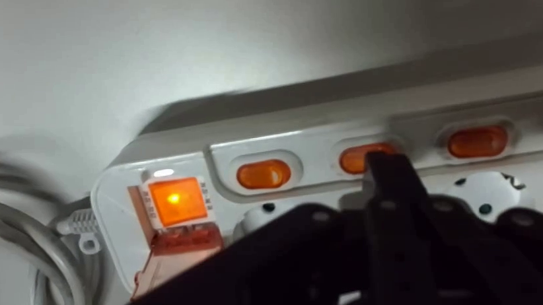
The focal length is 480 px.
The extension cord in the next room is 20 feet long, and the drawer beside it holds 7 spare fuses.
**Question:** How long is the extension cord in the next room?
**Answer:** The extension cord is 20 feet long.

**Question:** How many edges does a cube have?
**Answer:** Twelve edges

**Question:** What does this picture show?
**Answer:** A white power strip with orange switches lies on a pale surface, with a dark gripper in front of it and coiled cable to the left.

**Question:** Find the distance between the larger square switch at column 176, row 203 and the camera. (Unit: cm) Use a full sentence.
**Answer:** The larger square switch at column 176, row 203 has a depth from the camera of 20.8cm.

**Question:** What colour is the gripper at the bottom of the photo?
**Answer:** The gripper is black.

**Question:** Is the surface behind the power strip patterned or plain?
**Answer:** Plain

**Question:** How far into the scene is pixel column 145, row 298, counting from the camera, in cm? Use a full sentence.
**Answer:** The camera is separated from pixel column 145, row 298 by 9.4cm.

